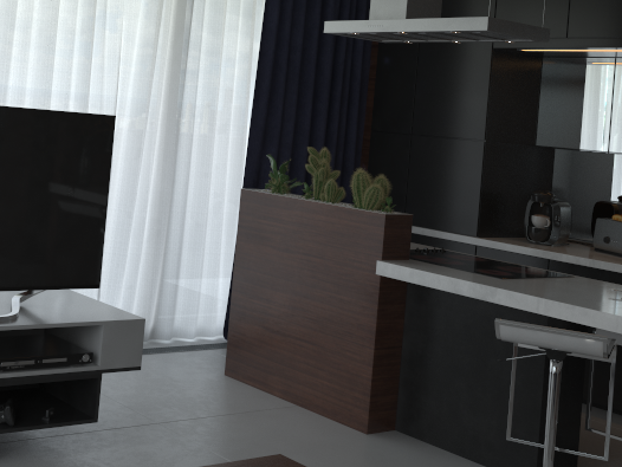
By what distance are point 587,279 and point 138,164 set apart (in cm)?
245

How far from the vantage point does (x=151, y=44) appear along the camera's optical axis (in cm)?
572

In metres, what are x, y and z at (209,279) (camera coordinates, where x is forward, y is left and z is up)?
(6.31, 0.61, -0.27)

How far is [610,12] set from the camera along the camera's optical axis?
5.55m

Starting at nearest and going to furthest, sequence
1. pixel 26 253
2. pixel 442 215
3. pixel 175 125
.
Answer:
pixel 26 253, pixel 175 125, pixel 442 215

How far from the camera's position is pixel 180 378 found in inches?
211

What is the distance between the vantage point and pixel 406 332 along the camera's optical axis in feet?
15.8

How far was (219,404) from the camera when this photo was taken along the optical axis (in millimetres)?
4963

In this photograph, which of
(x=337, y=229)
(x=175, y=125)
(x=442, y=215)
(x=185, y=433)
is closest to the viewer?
(x=185, y=433)

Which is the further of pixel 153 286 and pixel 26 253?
pixel 153 286

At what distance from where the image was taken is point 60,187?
406 centimetres

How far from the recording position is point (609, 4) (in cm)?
556

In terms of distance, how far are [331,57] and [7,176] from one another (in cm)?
310

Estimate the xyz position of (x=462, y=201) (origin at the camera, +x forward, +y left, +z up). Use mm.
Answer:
(6309, -892, 196)

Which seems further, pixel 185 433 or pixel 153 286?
pixel 153 286

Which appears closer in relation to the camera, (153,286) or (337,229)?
(337,229)

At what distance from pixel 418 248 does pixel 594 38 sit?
157 centimetres

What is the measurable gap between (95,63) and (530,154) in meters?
2.70

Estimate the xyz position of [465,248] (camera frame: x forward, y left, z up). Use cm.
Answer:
(630, -90, -8)

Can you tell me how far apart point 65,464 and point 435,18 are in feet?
8.12

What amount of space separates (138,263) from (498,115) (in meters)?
2.27

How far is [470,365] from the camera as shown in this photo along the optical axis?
4.57 metres

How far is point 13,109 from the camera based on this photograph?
3.87 m
